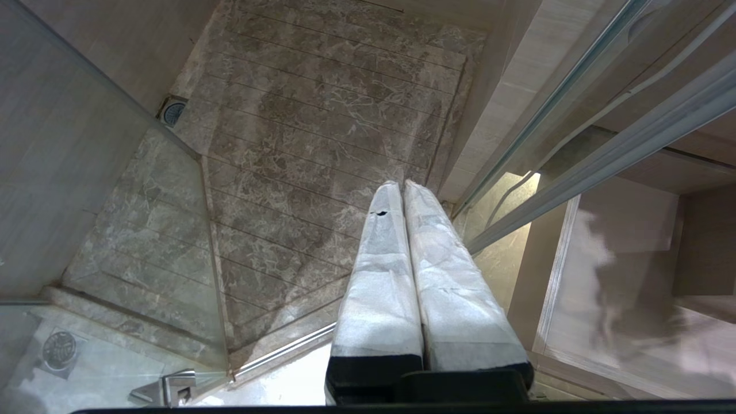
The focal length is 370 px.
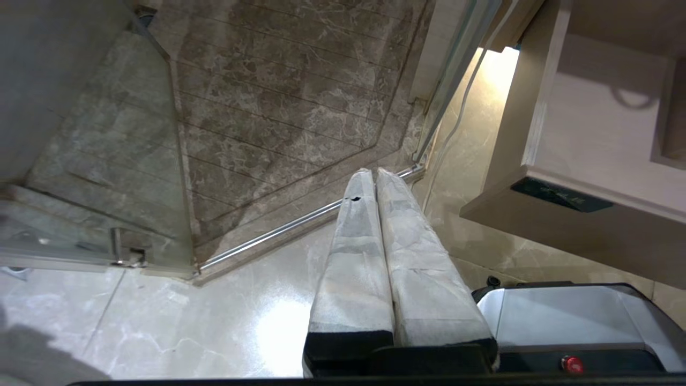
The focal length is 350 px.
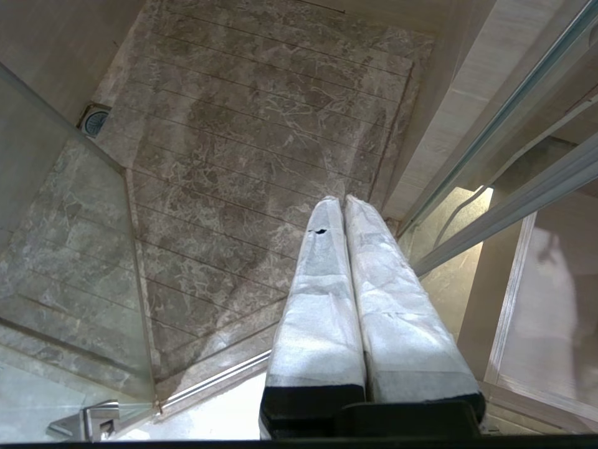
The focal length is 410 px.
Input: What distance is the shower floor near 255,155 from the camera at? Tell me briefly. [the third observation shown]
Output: Estimated at 100.5 centimeters.
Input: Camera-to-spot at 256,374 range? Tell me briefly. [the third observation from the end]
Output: Close to 85.3 centimeters.
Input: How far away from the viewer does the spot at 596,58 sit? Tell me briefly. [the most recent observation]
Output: That's 43.2 centimeters.
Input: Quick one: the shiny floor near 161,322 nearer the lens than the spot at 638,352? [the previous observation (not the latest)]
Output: no
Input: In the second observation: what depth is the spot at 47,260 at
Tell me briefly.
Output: It's roughly 40.4 centimeters from the lens.
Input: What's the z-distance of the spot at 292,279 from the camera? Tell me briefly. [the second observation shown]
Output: Its depth is about 77.8 centimeters.
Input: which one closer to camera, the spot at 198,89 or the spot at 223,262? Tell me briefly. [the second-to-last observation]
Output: The spot at 223,262 is closest.
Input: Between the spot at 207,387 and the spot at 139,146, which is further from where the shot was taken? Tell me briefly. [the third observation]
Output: The spot at 139,146, I'd say.
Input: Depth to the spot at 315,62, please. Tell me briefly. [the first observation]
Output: Somewhere near 107.0 centimeters.
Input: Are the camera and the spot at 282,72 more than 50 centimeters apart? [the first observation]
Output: yes
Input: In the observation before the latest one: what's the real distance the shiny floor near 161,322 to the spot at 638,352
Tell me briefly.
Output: Roughly 86.7 centimeters in a straight line.
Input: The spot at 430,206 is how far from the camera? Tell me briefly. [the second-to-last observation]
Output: It's about 83.0 centimeters away.
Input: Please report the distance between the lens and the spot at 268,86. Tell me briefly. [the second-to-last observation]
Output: 88.6 centimeters.
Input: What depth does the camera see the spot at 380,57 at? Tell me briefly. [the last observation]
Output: I'd estimate 108.2 centimeters.
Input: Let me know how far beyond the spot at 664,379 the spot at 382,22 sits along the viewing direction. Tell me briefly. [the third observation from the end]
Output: About 45.3 centimeters.
